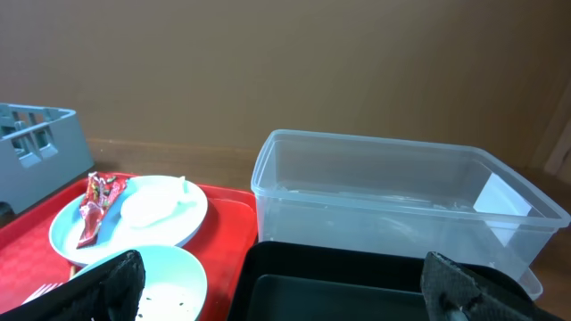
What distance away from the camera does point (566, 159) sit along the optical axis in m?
0.57

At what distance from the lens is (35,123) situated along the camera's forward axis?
508 mm

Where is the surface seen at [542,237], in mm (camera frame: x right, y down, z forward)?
(256, 77, 282)

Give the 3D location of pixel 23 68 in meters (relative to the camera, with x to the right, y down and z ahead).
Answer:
(-0.532, -0.188, 0.589)

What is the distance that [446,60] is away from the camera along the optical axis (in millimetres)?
538

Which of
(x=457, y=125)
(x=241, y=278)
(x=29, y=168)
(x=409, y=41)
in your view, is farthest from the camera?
(x=457, y=125)

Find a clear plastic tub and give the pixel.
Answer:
(393,193)

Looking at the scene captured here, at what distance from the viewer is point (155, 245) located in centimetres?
28.6

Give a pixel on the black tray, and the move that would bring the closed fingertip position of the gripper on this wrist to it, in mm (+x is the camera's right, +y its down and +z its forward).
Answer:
(357, 285), offset (81, 101, 216)

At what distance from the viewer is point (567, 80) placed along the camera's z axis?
538mm

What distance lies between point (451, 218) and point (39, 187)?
544 mm

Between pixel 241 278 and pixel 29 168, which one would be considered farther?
pixel 29 168

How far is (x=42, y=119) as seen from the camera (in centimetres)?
50.9

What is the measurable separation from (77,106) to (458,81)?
0.79 metres

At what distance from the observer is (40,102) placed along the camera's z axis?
620mm

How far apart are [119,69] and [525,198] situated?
696mm

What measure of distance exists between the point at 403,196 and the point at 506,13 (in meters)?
0.37

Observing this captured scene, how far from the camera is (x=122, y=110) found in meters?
0.62

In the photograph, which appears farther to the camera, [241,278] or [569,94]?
[569,94]
